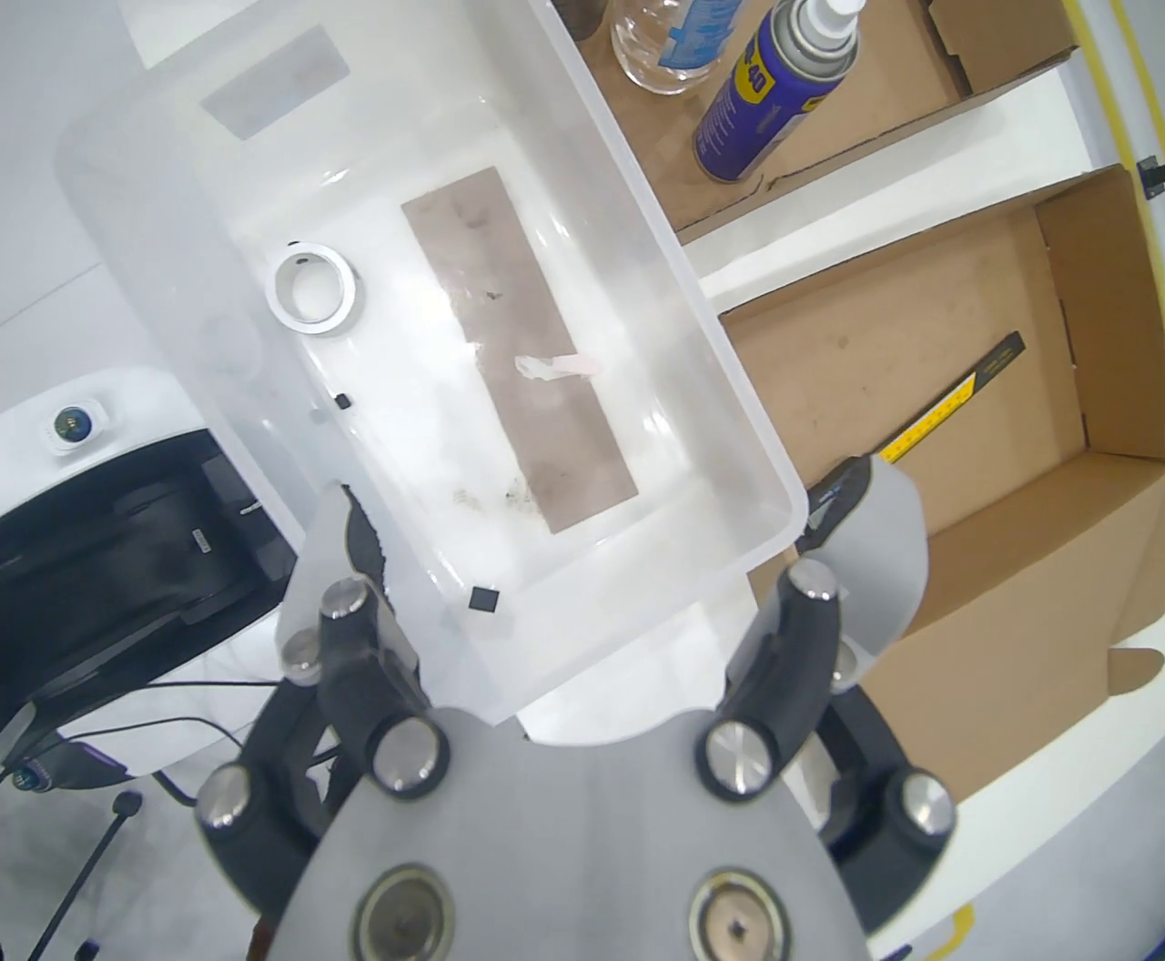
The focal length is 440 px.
The brown strip @ [518, 273] is approximately 59 millimeters in width.
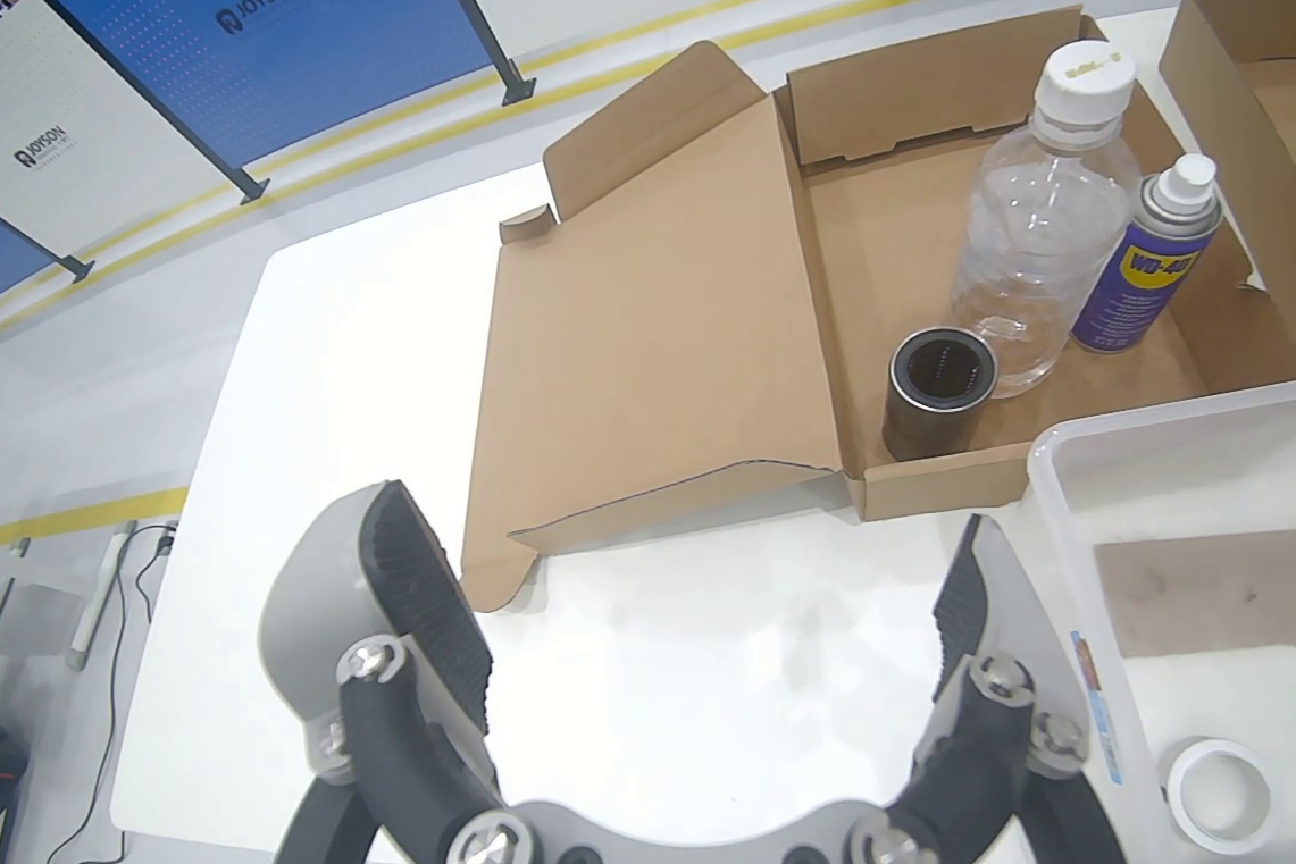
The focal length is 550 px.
The bottle @ [1037, 252] is approximately 65 millimeters in width.
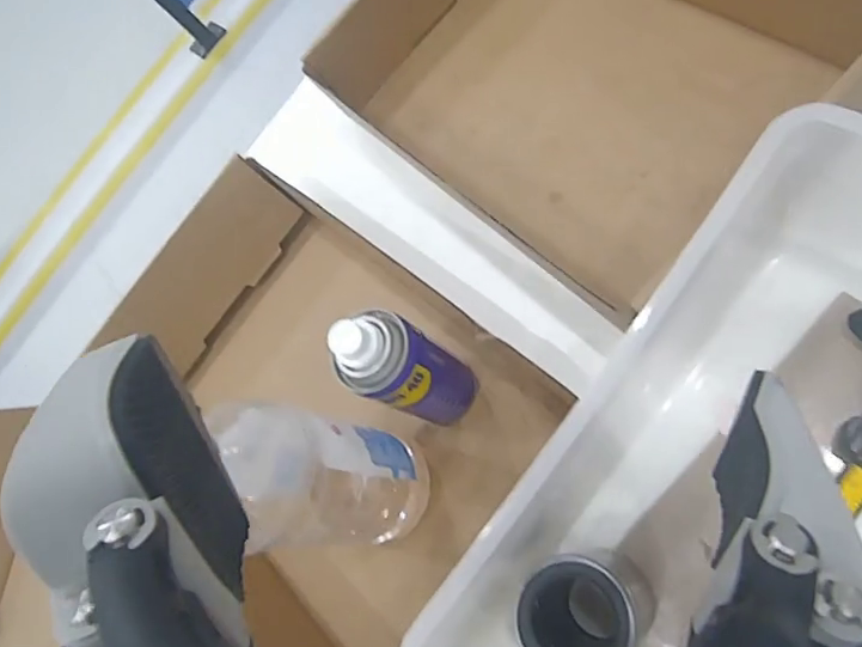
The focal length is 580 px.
The blue spray can @ [403, 371] is approximately 41 millimeters in width.
